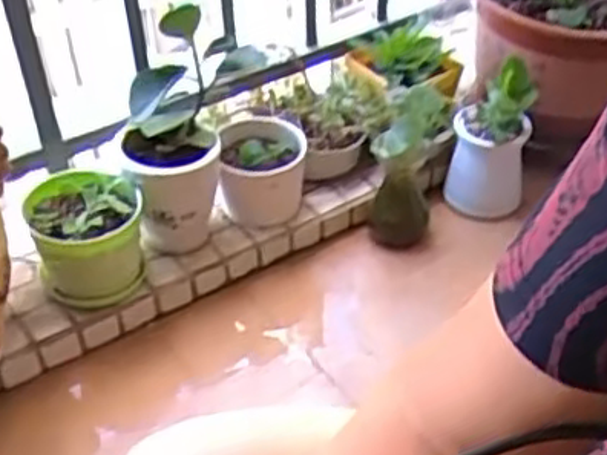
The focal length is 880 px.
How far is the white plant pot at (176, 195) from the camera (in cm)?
109.5
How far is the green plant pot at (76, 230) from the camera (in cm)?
103.9
